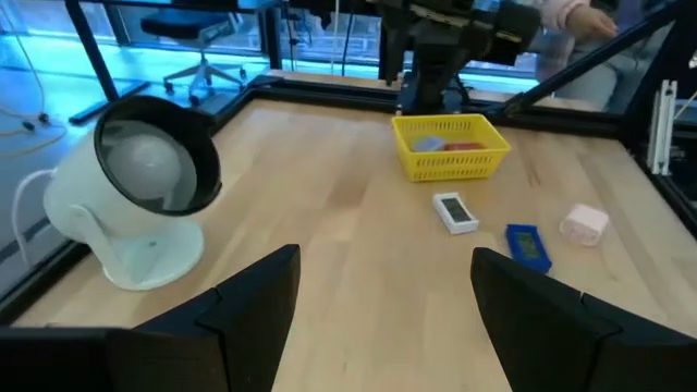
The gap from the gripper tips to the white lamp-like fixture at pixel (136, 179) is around 26.8 centimetres.
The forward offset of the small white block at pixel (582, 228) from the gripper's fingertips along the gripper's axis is 28.8 centimetres.
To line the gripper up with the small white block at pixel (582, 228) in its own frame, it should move 26.6 centimetres right and 12.1 centimetres down.
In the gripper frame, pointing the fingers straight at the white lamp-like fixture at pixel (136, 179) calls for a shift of 19.2 centimetres left and 2.9 centimetres down.
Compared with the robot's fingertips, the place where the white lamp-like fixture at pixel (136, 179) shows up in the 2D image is higher.
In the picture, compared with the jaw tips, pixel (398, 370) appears lower.
